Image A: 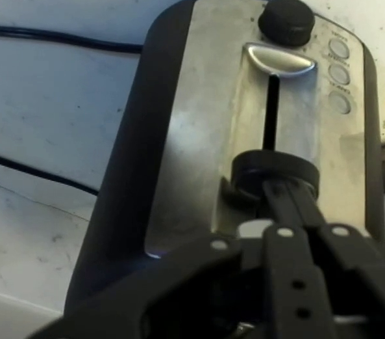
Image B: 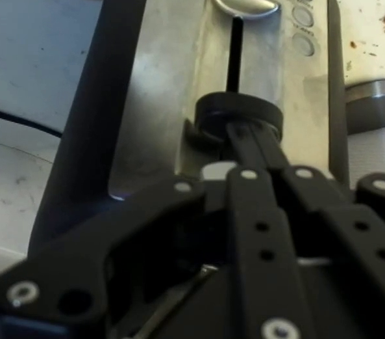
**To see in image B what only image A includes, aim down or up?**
up

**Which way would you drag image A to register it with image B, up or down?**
up

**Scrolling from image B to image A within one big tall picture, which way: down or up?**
up

